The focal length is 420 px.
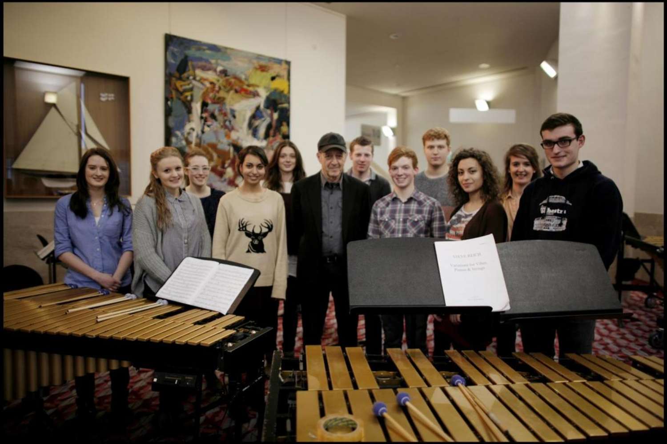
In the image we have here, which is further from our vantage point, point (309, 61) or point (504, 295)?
point (309, 61)

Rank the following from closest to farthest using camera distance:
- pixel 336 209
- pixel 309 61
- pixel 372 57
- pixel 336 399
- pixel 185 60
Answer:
pixel 336 399
pixel 336 209
pixel 185 60
pixel 309 61
pixel 372 57

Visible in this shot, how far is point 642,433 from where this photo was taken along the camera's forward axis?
1.29m

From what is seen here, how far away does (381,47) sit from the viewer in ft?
27.5

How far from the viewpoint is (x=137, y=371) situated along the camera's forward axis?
3391mm

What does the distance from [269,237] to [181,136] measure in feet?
9.16

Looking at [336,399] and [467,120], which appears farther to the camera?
[467,120]

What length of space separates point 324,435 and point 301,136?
558 centimetres

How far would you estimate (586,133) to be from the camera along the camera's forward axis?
482cm

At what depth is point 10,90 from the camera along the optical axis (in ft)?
13.8

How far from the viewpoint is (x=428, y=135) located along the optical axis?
12.6 ft

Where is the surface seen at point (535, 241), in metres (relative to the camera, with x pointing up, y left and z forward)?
(-0.09, -0.92, 1.91)

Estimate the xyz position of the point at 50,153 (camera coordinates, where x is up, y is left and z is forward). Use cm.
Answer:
(72, 298, 440)

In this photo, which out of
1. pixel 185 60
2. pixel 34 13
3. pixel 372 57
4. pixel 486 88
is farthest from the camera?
pixel 486 88

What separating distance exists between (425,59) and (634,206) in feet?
16.7

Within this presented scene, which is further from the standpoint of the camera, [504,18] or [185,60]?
[504,18]

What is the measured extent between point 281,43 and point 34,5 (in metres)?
2.99

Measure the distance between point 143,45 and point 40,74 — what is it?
1143 mm

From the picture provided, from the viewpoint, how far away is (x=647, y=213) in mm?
6070

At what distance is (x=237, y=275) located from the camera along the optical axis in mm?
2266

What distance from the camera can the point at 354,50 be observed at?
340 inches

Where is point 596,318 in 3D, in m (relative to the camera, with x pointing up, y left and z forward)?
(-0.42, -1.14, 1.81)

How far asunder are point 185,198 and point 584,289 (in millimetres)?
2439
